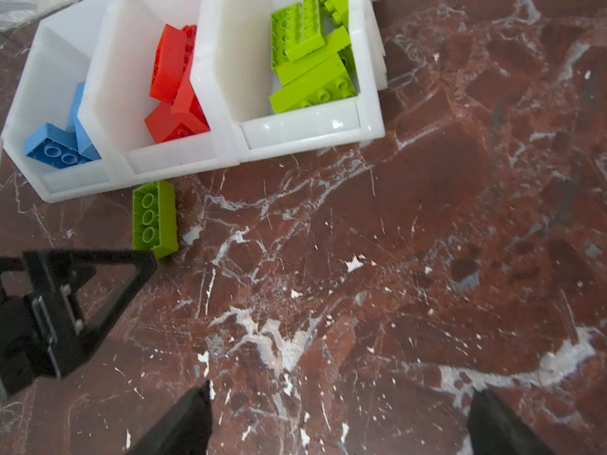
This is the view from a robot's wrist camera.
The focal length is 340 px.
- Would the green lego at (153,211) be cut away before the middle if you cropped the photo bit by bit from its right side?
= no
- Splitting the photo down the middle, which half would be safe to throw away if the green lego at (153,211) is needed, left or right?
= right
